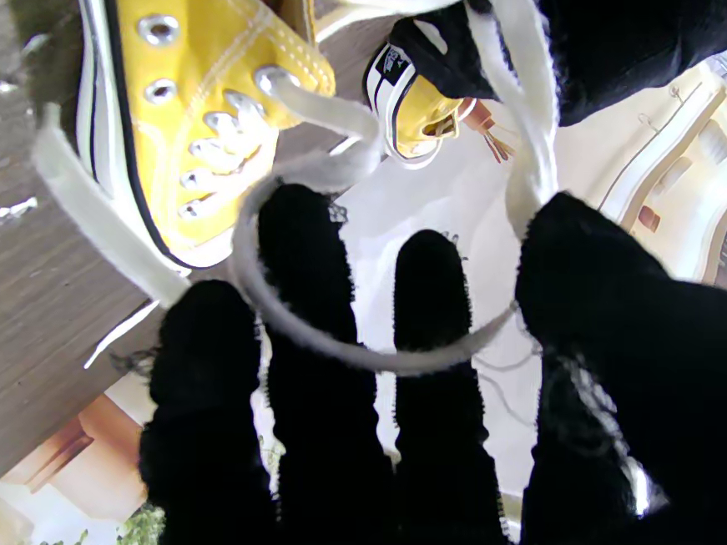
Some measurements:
closer one (the spot at (x=123, y=336), the spot at (x=488, y=158)): The spot at (x=123, y=336)
the spot at (x=191, y=218) distance to camera: 0.20 metres
range the spot at (x=40, y=343) to the spot at (x=123, y=336): 0.11 metres
farther target (the spot at (x=356, y=27), the spot at (x=47, y=488)): The spot at (x=47, y=488)
the spot at (x=68, y=428) ↔ the spot at (x=47, y=488) distance: 0.05 metres
distance from camera to the spot at (x=68, y=428): 0.44 metres
lens-to-spot at (x=40, y=343) distance: 0.28 metres
